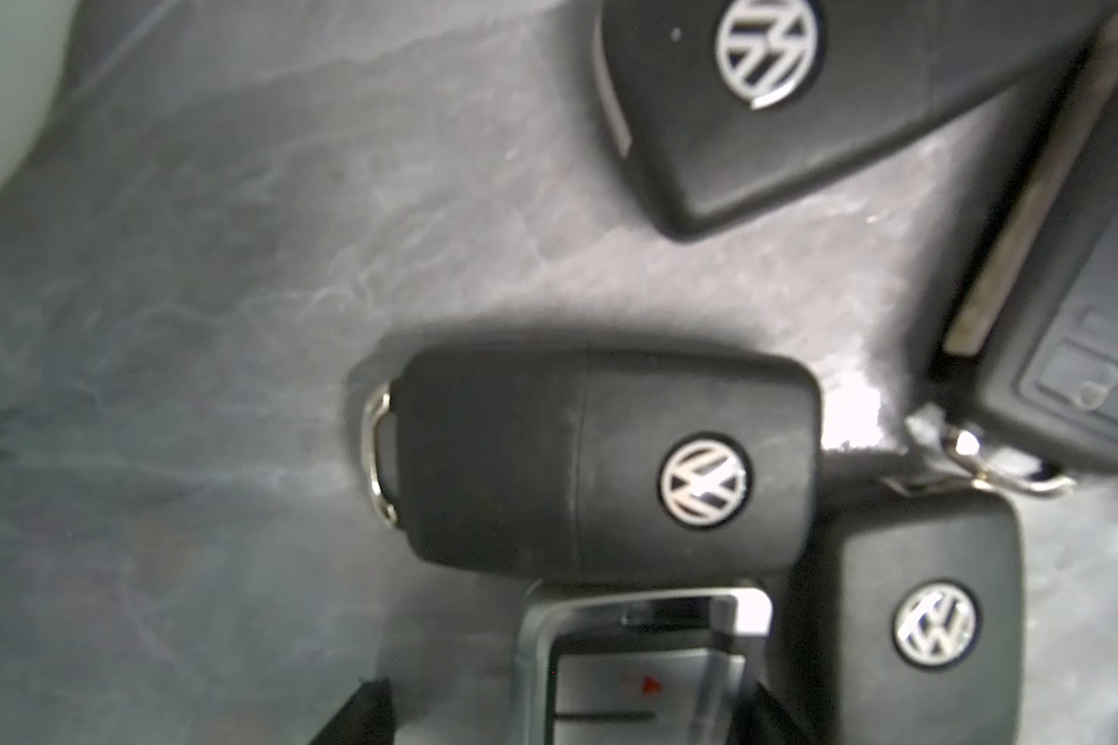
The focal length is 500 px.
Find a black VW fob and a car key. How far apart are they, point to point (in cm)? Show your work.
Black VW fob: pixel (604, 467), depth ≈ 7.1 cm
Car key: pixel (624, 729), depth ≈ 7.7 cm
Gap across the image ≈ 3.9 cm
Depth gap = 7.7 - 7.1 = 0.6 cm
Straight-line distance = sqrt(gap across the image^2 + depth gap^2) = sqrt(3.9^2 + 0.6^2) = 3.9 cm
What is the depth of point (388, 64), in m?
0.076
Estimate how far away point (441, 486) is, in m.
0.073
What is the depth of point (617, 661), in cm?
7.6
